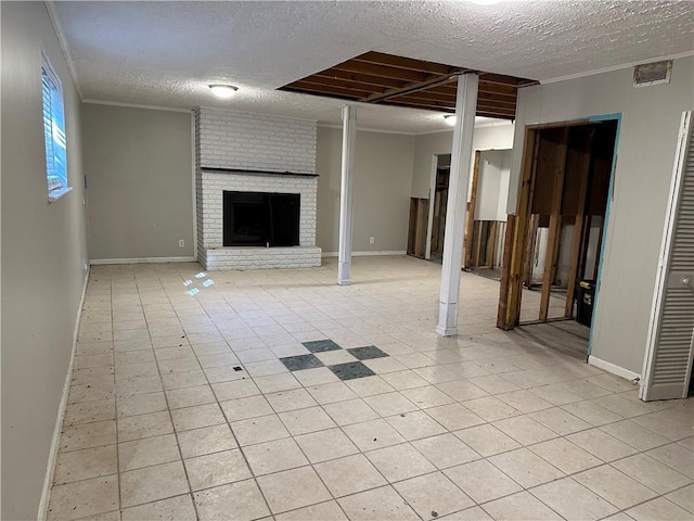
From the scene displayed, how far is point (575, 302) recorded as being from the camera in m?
5.89

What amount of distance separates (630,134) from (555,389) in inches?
81.0

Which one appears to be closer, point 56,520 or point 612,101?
point 56,520

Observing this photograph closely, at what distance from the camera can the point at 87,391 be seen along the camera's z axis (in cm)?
297

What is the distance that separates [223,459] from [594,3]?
308cm

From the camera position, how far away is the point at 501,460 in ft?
7.90

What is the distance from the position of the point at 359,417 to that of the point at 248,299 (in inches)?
117

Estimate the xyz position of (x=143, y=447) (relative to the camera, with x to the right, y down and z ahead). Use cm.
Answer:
(-108, 99, 239)

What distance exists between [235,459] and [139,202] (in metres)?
5.83

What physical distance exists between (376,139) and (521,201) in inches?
186

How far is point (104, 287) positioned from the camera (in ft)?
18.7

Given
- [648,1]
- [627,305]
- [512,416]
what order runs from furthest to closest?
[627,305]
[512,416]
[648,1]

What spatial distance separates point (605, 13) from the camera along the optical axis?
252 cm

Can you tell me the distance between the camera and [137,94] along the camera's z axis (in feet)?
19.6

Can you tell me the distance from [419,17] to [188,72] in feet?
8.86

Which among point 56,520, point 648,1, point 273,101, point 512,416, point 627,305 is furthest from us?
point 273,101

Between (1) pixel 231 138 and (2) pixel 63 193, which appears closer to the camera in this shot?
(2) pixel 63 193

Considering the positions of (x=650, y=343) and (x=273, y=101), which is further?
(x=273, y=101)

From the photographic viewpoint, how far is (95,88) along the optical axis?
5.59 metres

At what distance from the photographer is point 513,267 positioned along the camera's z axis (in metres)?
4.66

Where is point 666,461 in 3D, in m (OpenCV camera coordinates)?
(1.75, 1.11, 2.48)

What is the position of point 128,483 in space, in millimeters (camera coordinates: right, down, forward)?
(-1021, 1042, 2107)

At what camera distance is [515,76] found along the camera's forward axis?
13.4 ft
